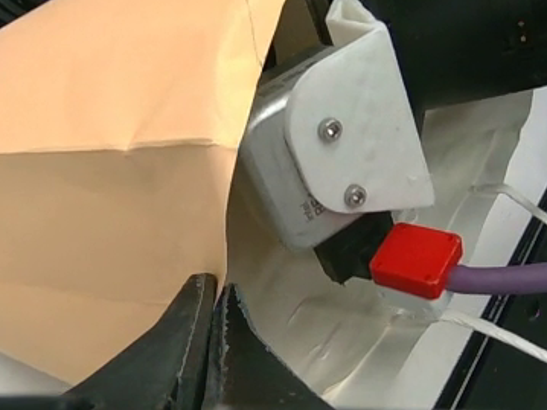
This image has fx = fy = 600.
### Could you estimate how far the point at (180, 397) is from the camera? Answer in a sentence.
It's 7.7 centimeters away.

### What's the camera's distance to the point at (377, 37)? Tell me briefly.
14.6 centimeters or so.

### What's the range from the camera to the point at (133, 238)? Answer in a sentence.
I'd say 16.5 centimeters.

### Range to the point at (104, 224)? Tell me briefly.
Close to 16.9 centimeters.

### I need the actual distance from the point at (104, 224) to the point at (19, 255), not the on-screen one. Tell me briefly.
Straight line: 6.3 centimeters.

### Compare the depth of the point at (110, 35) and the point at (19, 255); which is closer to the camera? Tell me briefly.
Closer: the point at (110, 35)

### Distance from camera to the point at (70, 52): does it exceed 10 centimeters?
Yes.

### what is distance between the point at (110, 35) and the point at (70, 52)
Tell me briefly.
Close to 1.8 centimeters.

